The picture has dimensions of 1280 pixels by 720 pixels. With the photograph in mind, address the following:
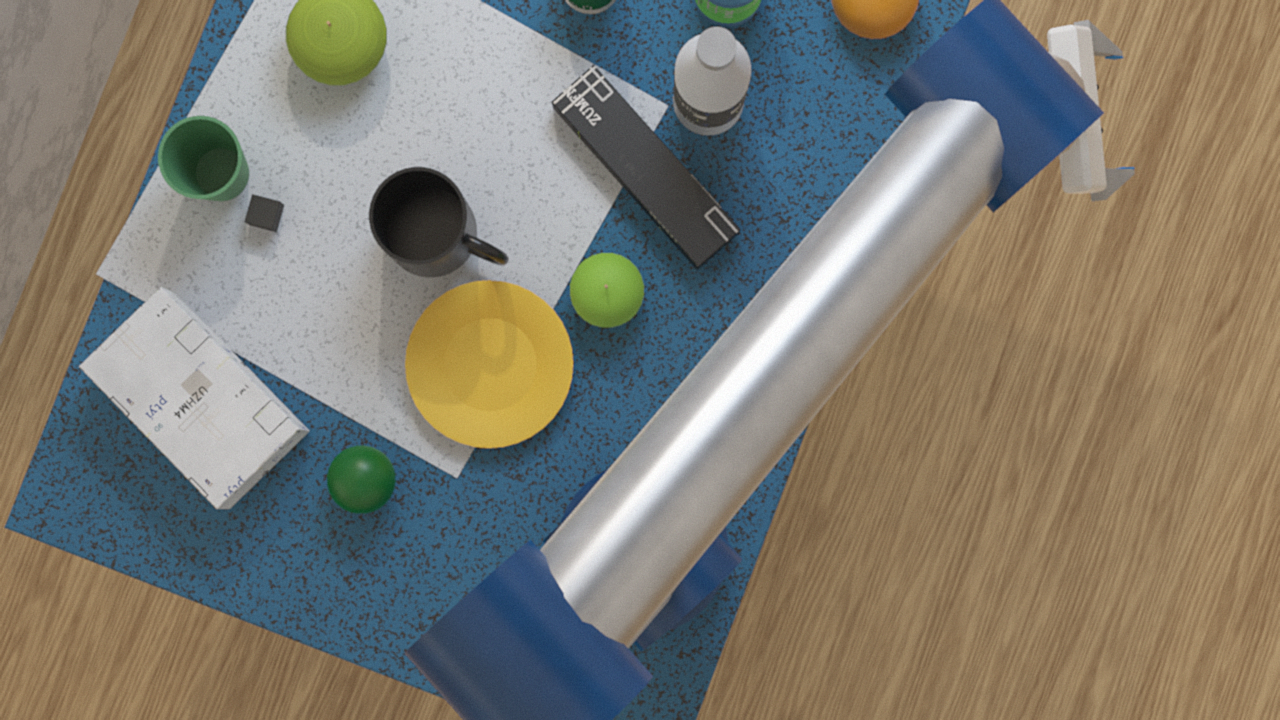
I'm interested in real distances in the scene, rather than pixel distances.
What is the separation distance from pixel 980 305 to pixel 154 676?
1058 millimetres

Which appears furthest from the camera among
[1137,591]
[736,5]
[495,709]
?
[1137,591]

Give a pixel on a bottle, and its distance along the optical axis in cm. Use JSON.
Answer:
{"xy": [711, 82], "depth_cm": 176.7}

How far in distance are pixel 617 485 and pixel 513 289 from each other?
46.5cm

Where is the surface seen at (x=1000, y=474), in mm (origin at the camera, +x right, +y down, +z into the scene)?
(422, 134, 2678)

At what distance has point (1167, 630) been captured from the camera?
104.98 inches

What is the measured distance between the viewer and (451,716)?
2663 mm

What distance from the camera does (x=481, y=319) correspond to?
192.6cm

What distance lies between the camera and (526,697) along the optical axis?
140.8 centimetres

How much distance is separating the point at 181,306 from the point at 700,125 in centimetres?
45.3

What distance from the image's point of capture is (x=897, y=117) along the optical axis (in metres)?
1.941

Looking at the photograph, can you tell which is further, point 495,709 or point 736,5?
point 736,5

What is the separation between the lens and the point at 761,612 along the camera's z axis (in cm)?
266.9

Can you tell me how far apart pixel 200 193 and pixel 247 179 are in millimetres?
45

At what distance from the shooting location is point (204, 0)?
2.715 m

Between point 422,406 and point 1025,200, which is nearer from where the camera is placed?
point 422,406

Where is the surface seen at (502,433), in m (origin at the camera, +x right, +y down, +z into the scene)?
(-0.115, 0.061, 1.911)

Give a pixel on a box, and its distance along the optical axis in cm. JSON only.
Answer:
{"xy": [194, 399], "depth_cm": 186.8}

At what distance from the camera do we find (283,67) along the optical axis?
6.378 feet
